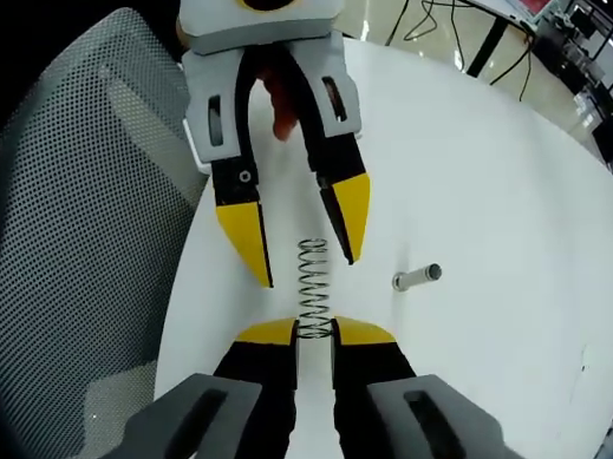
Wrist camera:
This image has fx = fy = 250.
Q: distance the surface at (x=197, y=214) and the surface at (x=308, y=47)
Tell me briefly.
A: About 0.167 m, straight-line.
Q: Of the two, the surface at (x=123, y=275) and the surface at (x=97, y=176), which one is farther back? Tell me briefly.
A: The surface at (x=123, y=275).
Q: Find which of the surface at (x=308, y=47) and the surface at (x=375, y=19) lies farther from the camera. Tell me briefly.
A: Probably the surface at (x=375, y=19).
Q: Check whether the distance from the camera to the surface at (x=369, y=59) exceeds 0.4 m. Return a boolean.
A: False
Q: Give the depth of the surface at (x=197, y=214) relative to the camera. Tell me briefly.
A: 0.210 m.
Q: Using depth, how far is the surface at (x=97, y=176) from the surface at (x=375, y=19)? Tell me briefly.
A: That's roughly 2.460 m.
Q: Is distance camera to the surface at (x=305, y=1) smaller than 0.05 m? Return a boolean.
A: False
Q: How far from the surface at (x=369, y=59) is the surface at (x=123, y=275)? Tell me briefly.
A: About 0.396 m.
